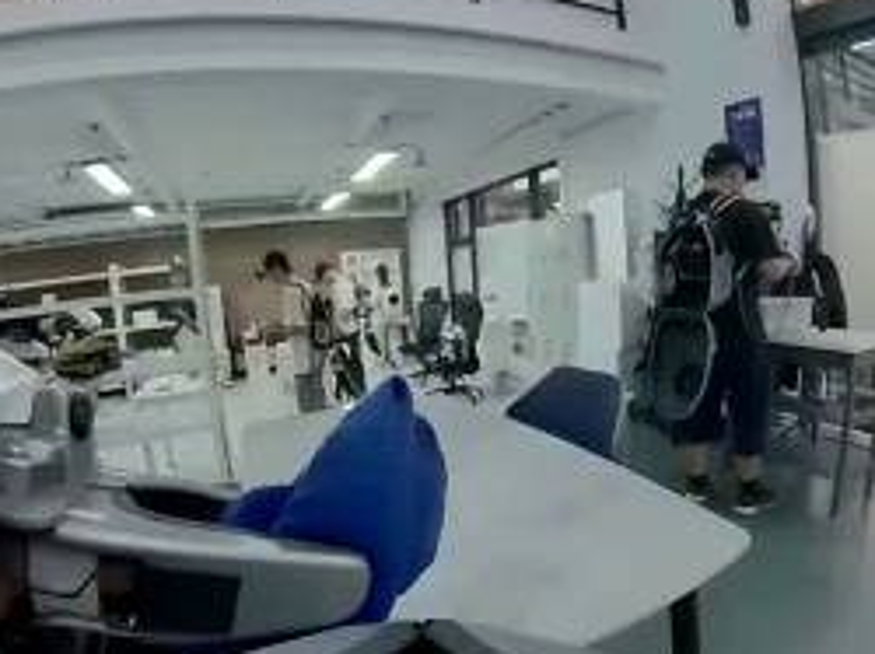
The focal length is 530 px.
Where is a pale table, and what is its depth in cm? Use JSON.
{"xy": [558, 508], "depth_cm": 82.4}
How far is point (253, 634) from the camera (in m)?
0.15
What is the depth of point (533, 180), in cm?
529.7
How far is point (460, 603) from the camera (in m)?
0.60
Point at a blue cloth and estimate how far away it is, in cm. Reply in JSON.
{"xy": [351, 487], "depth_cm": 17.4}
